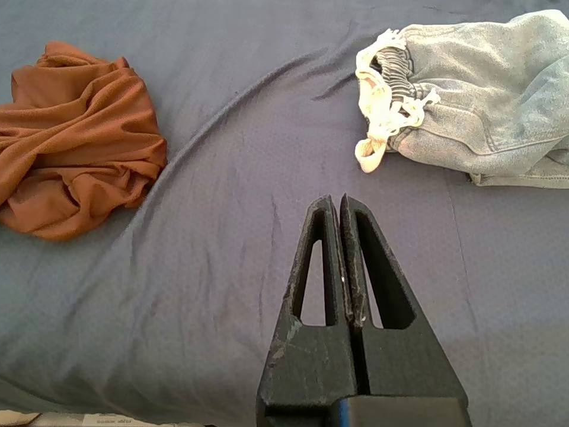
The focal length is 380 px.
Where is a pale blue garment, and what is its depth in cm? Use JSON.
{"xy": [505, 101], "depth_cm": 35.5}
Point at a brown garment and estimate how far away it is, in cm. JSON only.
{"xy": [52, 139], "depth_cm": 38.2}
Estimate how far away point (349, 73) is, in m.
0.513
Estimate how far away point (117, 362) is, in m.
0.350
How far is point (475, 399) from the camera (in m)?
0.292
